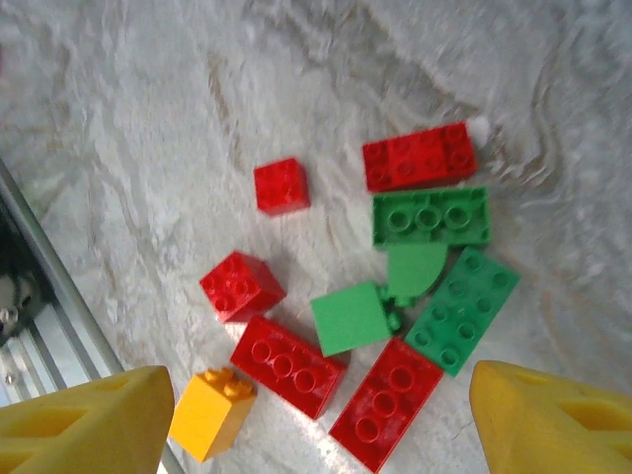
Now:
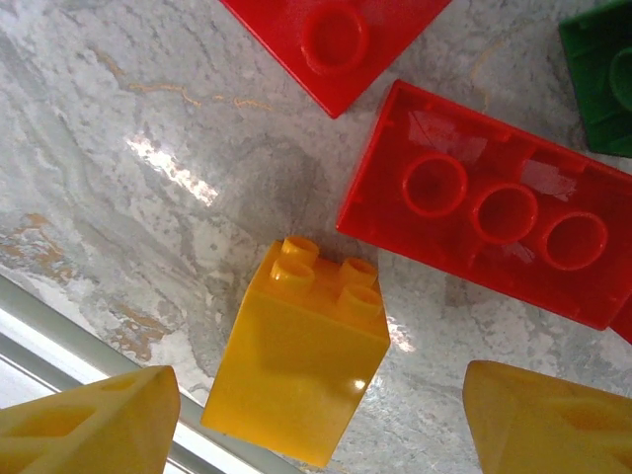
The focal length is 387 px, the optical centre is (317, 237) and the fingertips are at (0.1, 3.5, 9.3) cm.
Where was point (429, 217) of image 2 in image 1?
[259, 363]
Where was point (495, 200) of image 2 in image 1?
[282, 361]
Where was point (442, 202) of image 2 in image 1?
[263, 358]
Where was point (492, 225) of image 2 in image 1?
[279, 369]
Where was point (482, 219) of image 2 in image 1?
[277, 367]
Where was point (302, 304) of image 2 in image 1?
[210, 386]
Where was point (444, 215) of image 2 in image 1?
[264, 363]
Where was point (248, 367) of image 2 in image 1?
[186, 412]
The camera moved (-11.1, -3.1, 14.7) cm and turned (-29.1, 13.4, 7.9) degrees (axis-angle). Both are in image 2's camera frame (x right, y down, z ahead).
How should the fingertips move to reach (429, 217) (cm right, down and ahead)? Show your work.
Same point in image 1: (259, 363)
Lens distortion: small
Corrected for the turn = (259, 363) rotated by (29.1, -13.4, -7.9) degrees = (169, 176)
Parallax in x = 169 − 429 = -260 px
Pixels from centre = 169 − 317 = -148 px
Depth = (focal length × move right − pixels from centre × move ahead) ÷ parallax = (387 × (-11.1) − (-148) × 14.7) ÷ (-260) = (-4295.7 − (-2175.6)) ÷ (-260) = -2120.1 ÷ (-260) = 8.2 cm
Right of the camera = (x − centre x) × depth ÷ focal length = (429 − 317) × 8.2 ÷ 387 = 2.4 cm
Down from the camera = (y − centre y) × depth ÷ focal length = (217 − 237) × 8.2 ÷ 387 = -0.4 cm
From the fingertips = (right, down, depth) − fingertips = (2.4, -0.4, 8.2) − (0.1, 3.5, 9.3) = (2.3, -3.9, -1.1) cm
If I closed now, would that point be between the fingertips? no
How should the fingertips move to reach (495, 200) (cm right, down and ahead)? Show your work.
Same point in image 1: (282, 361)
Lens distortion: small
Corrected for the turn = (282, 361) rotated by (29.1, -13.4, -7.9) degrees = (192, 170)
Parallax in x = 192 − 495 = -303 px
Pixels from centre = 192 − 317 = -125 px
Depth = (focal length × move right − pixels from centre × move ahead) ÷ parallax = (387 × (-11.1) − (-125) × 14.7) ÷ (-303) = (-4295.7 − (-1837.5)) ÷ (-303) = -2458.2 ÷ (-303) = 8.1 cm
Right of the camera = (x − centre x) × depth ÷ focal length = (495 − 317) × 8.1 ÷ 387 = 3.7 cm
Down from the camera = (y − centre y) × depth ÷ focal length = (200 − 237) × 8.1 ÷ 387 = -0.8 cm
From the fingertips = (right, down, depth) − fingertips = (3.7, -0.8, 8.1) − (0.1, 3.5, 9.3) = (3.6, -4.3, -1.2) cm
If I closed now, would that point be between the fingertips? no
